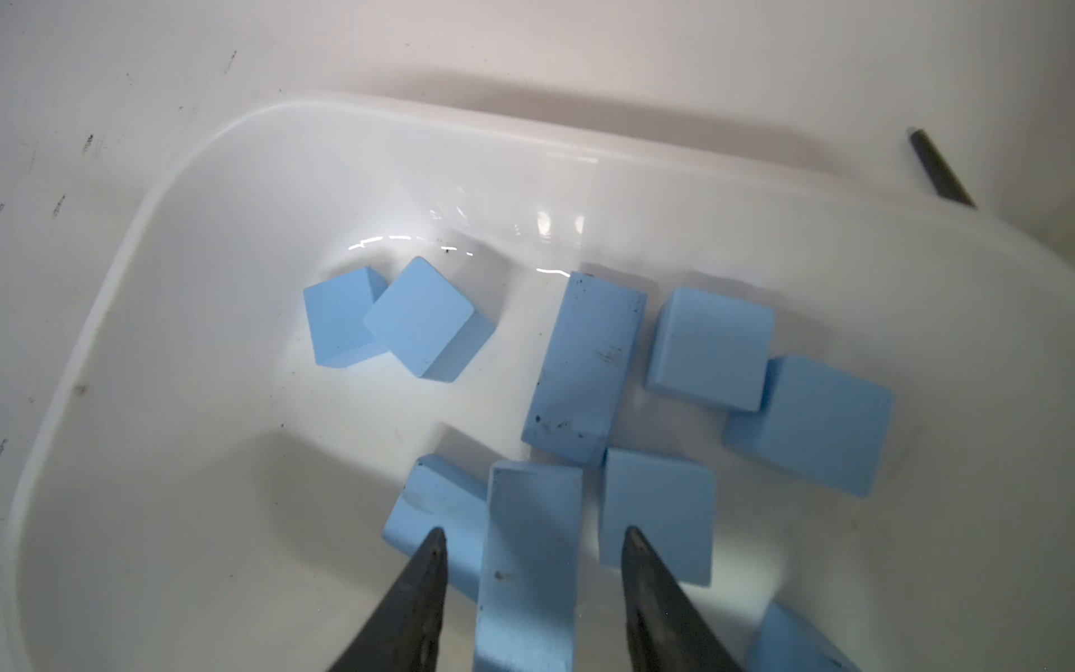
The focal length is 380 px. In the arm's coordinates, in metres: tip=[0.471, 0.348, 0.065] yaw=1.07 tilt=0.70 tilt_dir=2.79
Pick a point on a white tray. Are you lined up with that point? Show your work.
White tray: pixel (233, 233)
Where the gripper would land, going straight down: (544, 527)
Error right in the image: about -0.106 m
Error up in the image: about 0.088 m
Image right, in the arm's axes = (cos(yaw), sin(yaw)) = (cos(1.07), sin(1.07)) = (0.480, 0.877)
Image up, in the arm's axes = (-sin(yaw), cos(yaw)) = (-0.877, 0.480)
Move = error right * image right + error up * image up = -0.106 * (0.480, 0.877) + 0.088 * (-0.877, 0.480) = (-0.128, -0.051) m
Target = tip + move = (0.471, 0.348) + (-0.128, -0.051) = (0.343, 0.297) m
Length of the move = sqrt((-0.128)^2 + (-0.051)^2) = 0.138 m
Lined up (within 0.02 m)? 0.138 >= 0.02, so no
